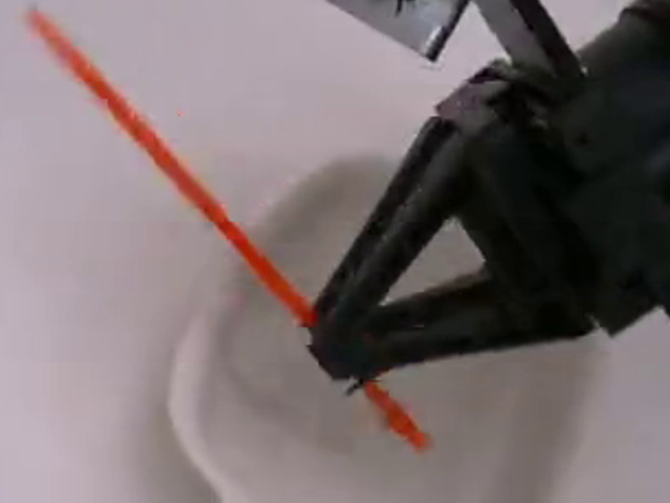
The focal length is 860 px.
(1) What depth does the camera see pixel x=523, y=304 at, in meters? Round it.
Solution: It's roughly 0.24 m from the lens.
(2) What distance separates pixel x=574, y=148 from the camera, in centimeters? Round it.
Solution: It's roughly 21 cm from the lens.
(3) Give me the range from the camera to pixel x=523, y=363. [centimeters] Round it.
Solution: Estimated at 38 cm.
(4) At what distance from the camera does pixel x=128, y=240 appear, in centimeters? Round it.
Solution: Estimated at 36 cm.
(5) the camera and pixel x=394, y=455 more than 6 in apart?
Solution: yep
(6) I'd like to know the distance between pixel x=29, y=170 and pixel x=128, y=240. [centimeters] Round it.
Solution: That's roughly 5 cm.
